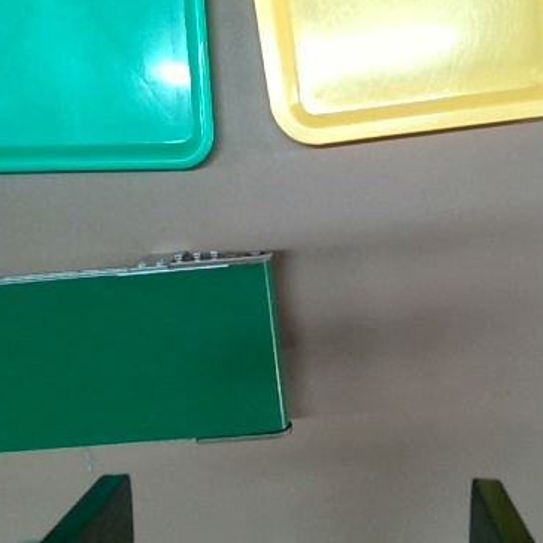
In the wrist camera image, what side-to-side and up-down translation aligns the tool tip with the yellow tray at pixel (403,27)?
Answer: Right by 6.3 cm; up by 23.5 cm.
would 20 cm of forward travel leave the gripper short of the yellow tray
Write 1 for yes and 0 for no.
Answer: 1
